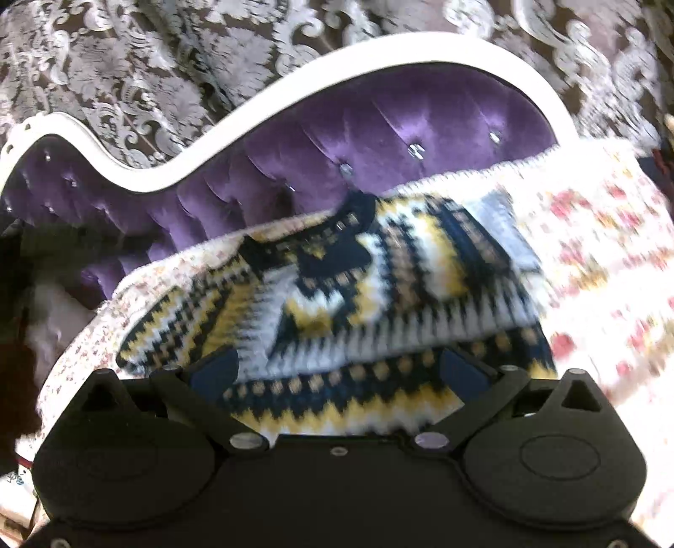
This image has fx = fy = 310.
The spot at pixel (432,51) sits 285 mm from the camera.
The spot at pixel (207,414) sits 65 mm from the camera.
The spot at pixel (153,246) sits 550 mm from the camera.
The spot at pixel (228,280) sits 369 mm from the camera.
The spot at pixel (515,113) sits 289 mm from the camera.
